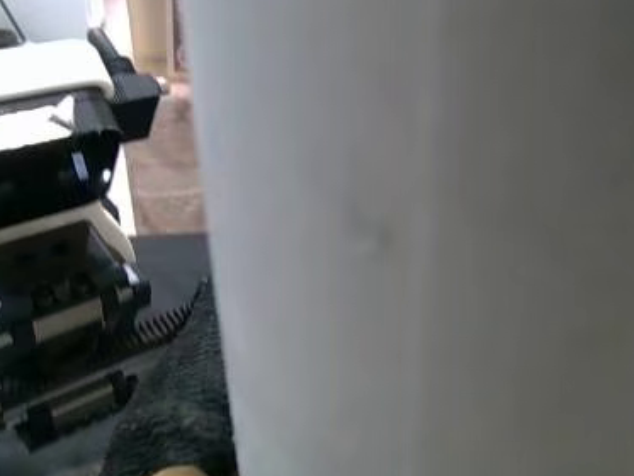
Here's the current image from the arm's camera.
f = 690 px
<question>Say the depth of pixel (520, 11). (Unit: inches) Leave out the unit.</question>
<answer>1.7</answer>
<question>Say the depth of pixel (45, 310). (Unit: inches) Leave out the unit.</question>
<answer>7.5</answer>
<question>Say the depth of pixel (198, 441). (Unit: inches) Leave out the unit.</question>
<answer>2.8</answer>
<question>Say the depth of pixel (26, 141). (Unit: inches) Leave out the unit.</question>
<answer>6.4</answer>
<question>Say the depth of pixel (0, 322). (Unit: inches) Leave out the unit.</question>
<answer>7.4</answer>
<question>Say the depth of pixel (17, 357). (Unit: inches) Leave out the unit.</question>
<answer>7.8</answer>
